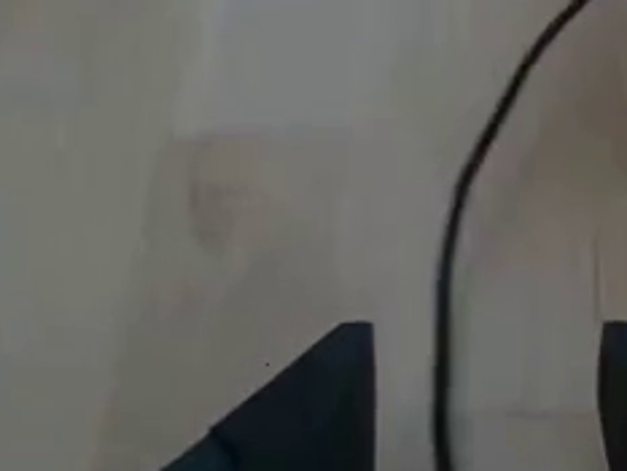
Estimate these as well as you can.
Compared with the spot at pixel <103, 28>, is the spot at pixel <189, 292> closer to the camera? Return a boolean.
True

Please tell me the depth of the spot at pixel <6, 25> as seen from the camera. Measure in cm. Just the number.
20.3

From the camera, how far is the spot at pixel <222, 240>? Measure in cm. Just the number.
15.7

Find the distance between the spot at pixel <318, 227> and the camera. Measure in cm. Just the number.
15.4

How far is the spot at pixel <318, 227> away from the spot at pixel <364, 203>? Measure in cm. Just the number.
0.9

The spot at pixel <92, 353> — depth? Measure in cm. Just the number.
15.1

